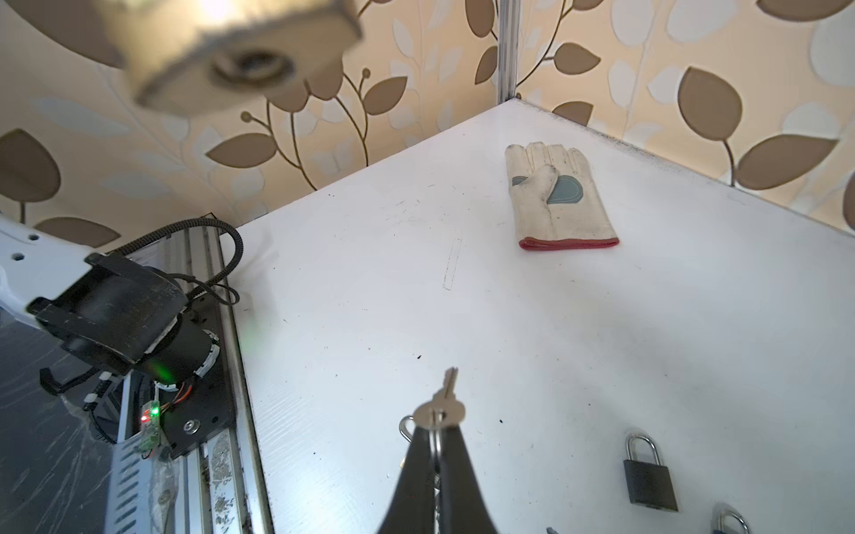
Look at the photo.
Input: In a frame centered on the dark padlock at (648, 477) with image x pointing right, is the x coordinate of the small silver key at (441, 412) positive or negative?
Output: Negative.
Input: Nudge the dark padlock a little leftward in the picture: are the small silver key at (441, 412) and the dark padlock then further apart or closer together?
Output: Closer together.
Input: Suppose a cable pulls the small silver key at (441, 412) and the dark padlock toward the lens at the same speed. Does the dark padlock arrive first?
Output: No.
